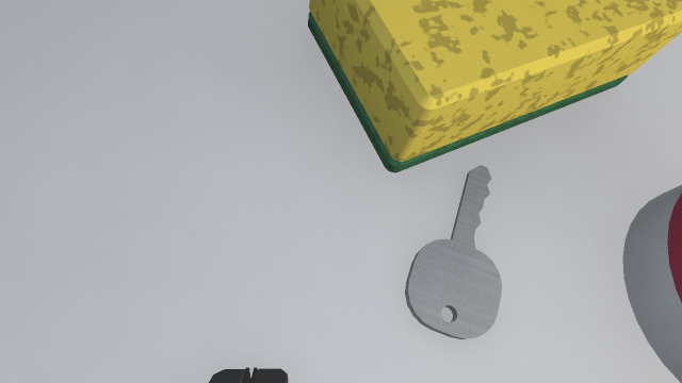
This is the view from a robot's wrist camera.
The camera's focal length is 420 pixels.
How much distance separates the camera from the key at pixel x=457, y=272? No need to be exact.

About 107 mm

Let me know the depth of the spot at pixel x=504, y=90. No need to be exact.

About 98 mm

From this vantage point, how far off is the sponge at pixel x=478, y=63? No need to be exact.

About 93 mm

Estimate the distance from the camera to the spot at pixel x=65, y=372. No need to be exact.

About 90 mm

